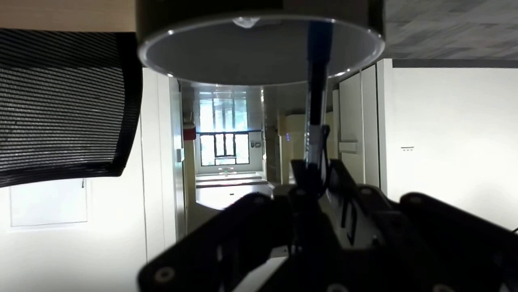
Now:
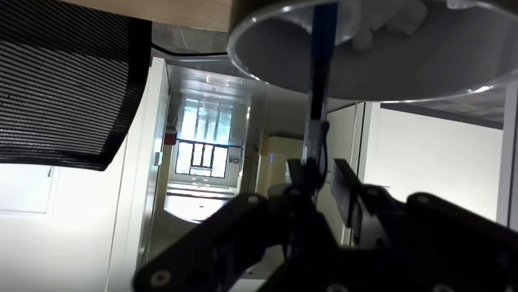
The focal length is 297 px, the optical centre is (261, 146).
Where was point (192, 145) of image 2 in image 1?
[212, 136]
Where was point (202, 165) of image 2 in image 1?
[226, 154]
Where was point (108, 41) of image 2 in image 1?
[97, 54]
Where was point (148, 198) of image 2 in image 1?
[177, 194]
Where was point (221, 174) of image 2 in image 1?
[245, 160]
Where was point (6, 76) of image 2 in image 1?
[9, 105]
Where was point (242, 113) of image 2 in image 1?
[256, 97]
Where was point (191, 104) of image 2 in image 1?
[204, 96]
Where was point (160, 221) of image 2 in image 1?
[194, 213]
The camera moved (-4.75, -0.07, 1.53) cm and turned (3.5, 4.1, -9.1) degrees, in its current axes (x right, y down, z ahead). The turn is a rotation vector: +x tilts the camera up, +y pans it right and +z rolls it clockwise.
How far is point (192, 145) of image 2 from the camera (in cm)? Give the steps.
Same point in image 1: (212, 136)
Lens distortion: small
Without the rotation = (212, 136) rotated by (-3.5, -4.1, 9.1) degrees = (191, 145)
Disparity in x = 191 − 192 = -1 px, too small to triangulate
Depth by eye ≈ 474.2 cm
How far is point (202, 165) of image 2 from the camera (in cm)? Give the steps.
Same point in image 1: (226, 154)
Lens distortion: small
Without the rotation = (226, 154) rotated by (-3.5, -4.1, 9.1) degrees = (202, 165)
Disparity in x = 202 − 202 = 0 px, too small to triangulate
Depth by eye ≈ 475.1 cm
